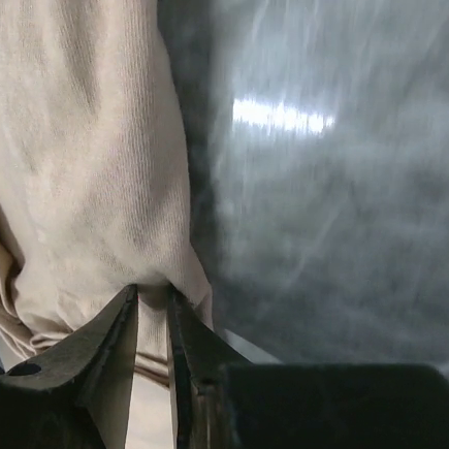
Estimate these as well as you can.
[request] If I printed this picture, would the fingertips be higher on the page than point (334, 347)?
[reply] yes
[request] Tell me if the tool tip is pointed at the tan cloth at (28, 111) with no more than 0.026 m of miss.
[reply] no
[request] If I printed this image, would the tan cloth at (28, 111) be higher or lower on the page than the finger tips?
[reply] higher
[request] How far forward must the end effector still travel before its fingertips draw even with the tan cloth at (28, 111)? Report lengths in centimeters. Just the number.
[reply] 4.5
